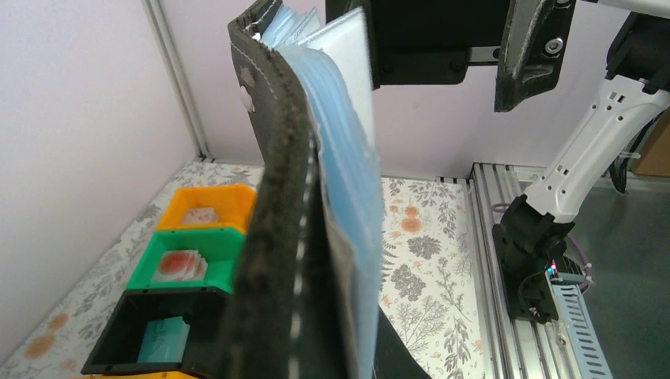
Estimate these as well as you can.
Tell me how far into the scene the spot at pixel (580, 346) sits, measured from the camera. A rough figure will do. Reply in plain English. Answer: 19 in or so.
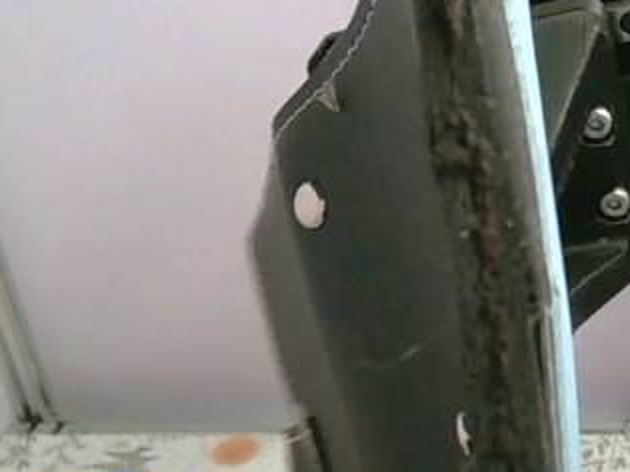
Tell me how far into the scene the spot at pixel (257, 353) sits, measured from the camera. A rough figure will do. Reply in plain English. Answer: 37 in or so.
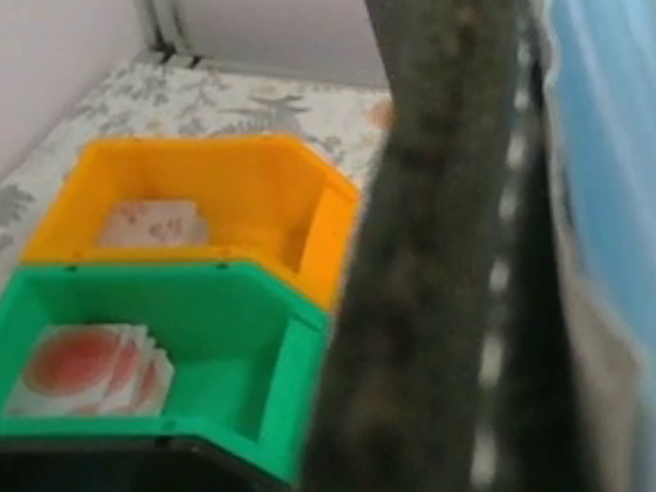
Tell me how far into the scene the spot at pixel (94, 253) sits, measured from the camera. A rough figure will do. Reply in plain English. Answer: 26 in or so.
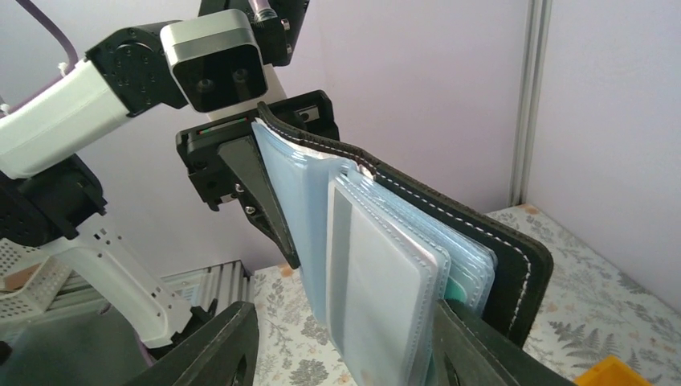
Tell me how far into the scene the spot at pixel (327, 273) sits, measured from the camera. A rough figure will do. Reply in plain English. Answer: 6 in or so.
